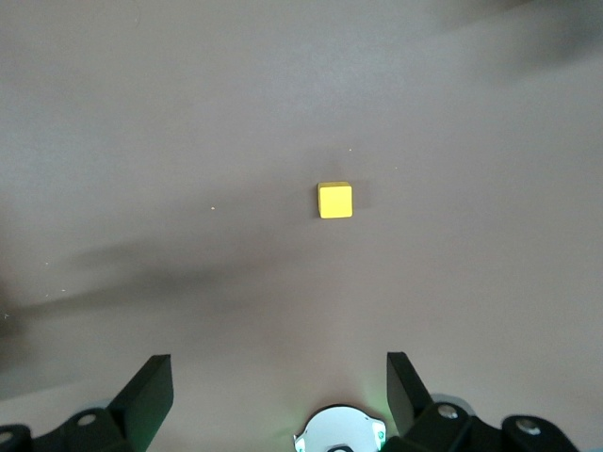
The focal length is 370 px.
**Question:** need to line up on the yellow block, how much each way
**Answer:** 61 mm right, then 65 mm up

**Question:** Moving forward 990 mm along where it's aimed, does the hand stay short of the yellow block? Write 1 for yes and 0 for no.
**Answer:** 0

